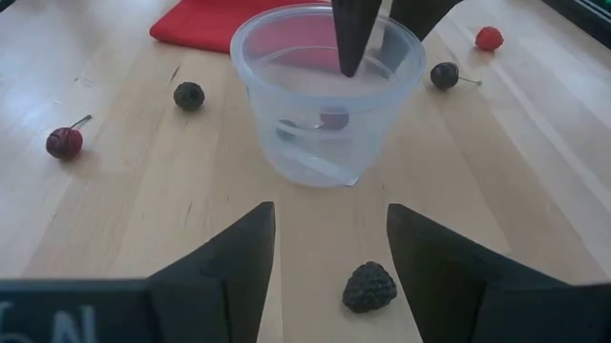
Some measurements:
In the approach direction, what's the distance between the fingertips and the blackberry located at (369, 292)? Answer in centimetres.
Answer: 3
Is the blackberry located at (369, 292) positioned to the left or right of the gripper in this frame?
Answer: right
Relative to where the hand is now, is the red cherry located at (489, 39) left or right?
Answer: right
How big a vertical shift, in the end effector's frame, aims the gripper at the red cherry located at (489, 39)? Answer in centimetres. Positive means up.
Answer: +7
Would the hand remain short of the red cherry located at (489, 39) following a 40 centimeters forward move along its axis? Write 1 for yes and 0 for no.
Answer: 0
